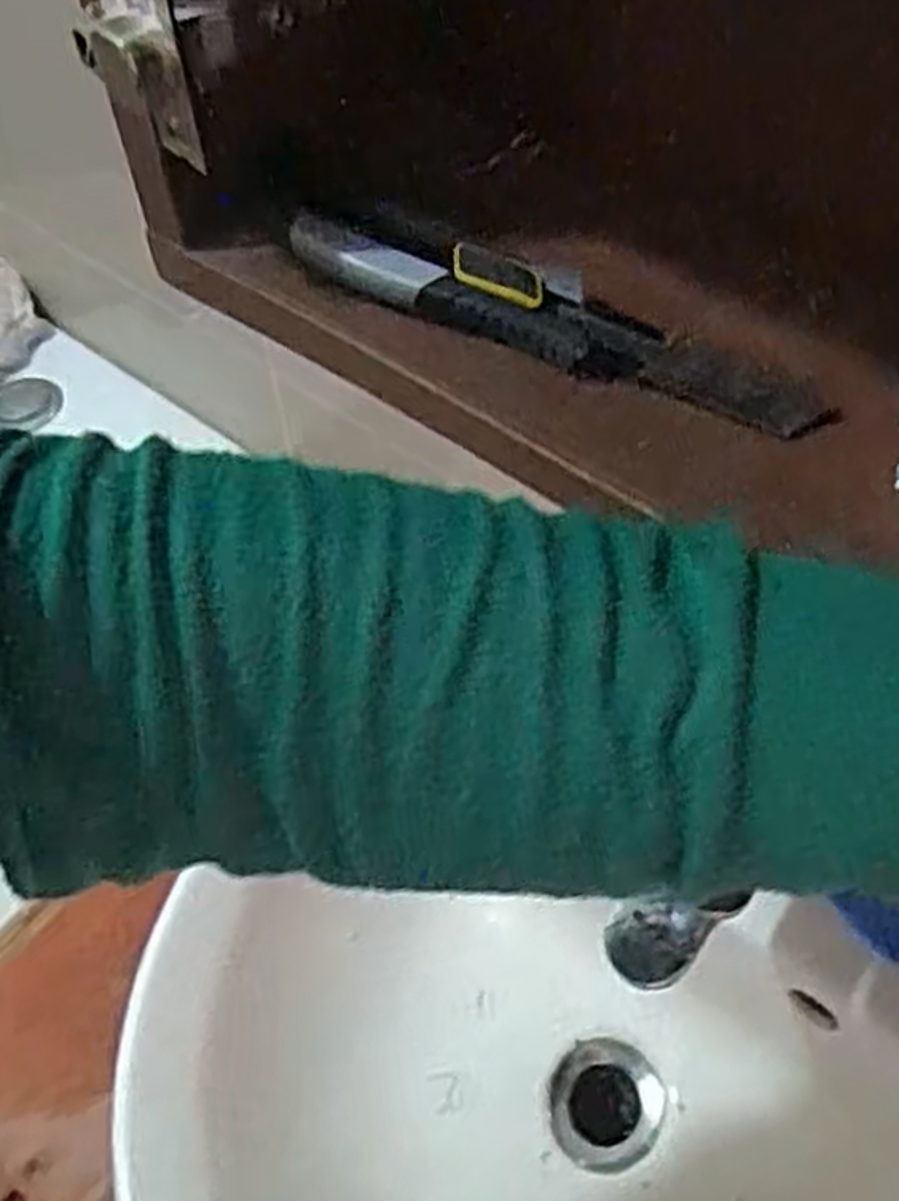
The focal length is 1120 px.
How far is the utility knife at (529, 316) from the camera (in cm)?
34.2
